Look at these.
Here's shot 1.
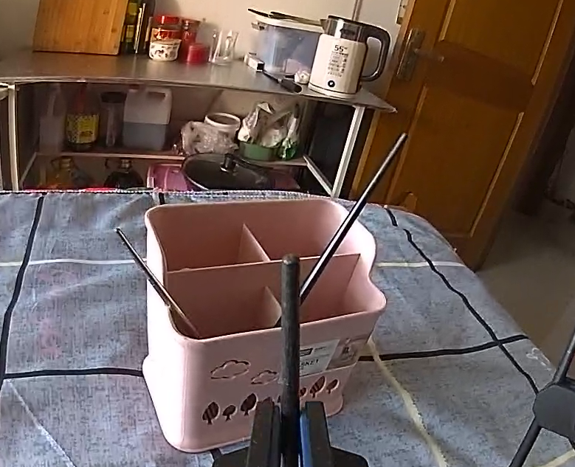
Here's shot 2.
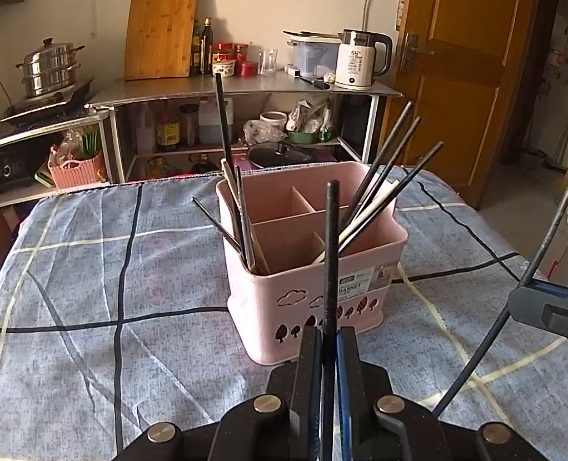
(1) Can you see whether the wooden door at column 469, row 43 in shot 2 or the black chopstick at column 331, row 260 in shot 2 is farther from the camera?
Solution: The wooden door
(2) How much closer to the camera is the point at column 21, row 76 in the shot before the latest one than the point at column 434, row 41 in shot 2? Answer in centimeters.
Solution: 23.2 centimetres
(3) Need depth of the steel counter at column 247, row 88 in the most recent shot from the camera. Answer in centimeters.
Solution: Around 119.8 centimetres
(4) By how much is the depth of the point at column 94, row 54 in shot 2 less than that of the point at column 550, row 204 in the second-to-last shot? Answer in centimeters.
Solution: 188.8 centimetres
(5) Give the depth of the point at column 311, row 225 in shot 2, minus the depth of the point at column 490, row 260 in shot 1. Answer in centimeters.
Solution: -198.5 centimetres
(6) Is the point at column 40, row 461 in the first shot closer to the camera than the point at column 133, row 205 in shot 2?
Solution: Yes
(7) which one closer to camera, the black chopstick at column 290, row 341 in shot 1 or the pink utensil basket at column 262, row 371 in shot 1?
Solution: The black chopstick
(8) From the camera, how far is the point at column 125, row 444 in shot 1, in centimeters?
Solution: Around 27.5 centimetres
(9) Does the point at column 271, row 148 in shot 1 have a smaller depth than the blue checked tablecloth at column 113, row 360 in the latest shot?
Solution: No
